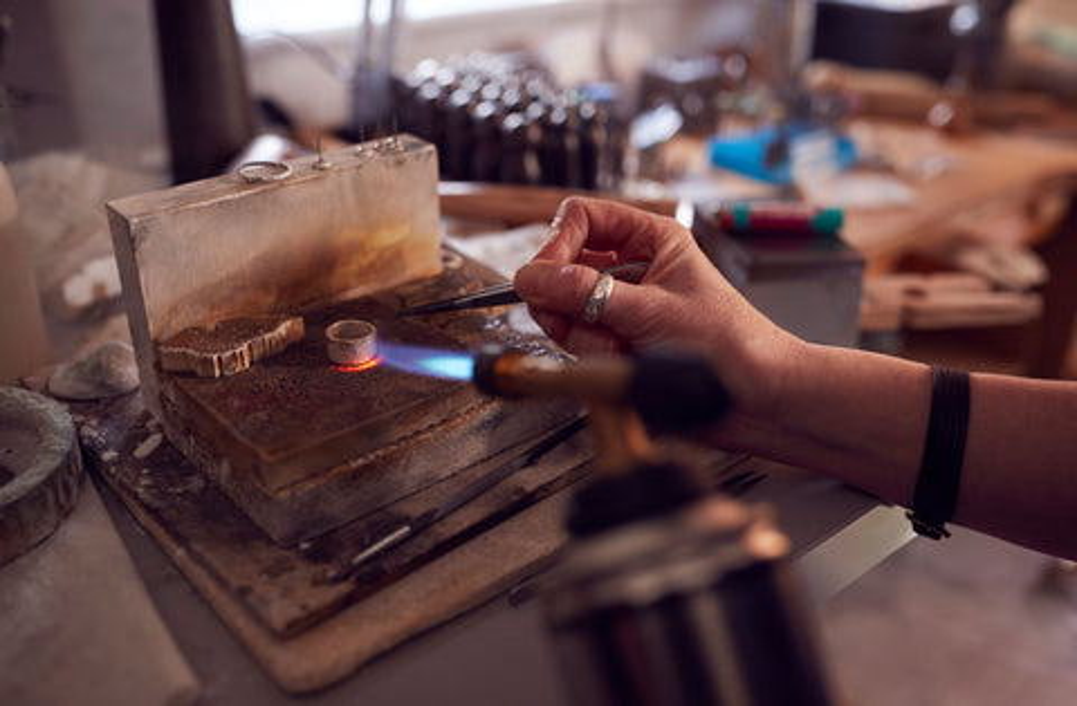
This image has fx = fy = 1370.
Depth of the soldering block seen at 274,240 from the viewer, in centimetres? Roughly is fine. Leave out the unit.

55

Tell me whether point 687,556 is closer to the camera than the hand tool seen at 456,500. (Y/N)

Y

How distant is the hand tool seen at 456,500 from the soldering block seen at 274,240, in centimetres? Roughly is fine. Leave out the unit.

13

